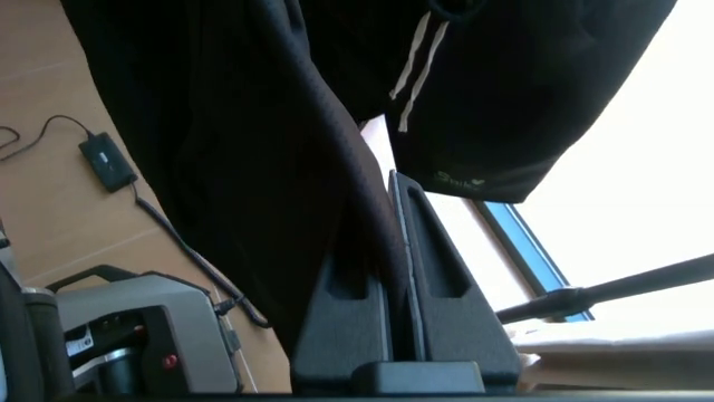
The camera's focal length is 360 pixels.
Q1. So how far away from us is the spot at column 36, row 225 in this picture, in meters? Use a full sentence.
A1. Relative to the camera, the spot at column 36, row 225 sits at a depth of 1.181 m.

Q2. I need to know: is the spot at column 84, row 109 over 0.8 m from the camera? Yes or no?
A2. yes

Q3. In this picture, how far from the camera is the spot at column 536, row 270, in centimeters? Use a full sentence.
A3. The camera sees the spot at column 536, row 270 at a depth of 128.7 cm.

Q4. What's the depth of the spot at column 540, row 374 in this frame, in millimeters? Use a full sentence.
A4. From the viewpoint of this photo, the spot at column 540, row 374 is 1113 mm away.

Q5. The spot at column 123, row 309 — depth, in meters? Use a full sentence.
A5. The range from the camera to the spot at column 123, row 309 is 0.870 m.

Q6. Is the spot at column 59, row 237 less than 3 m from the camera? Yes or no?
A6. yes

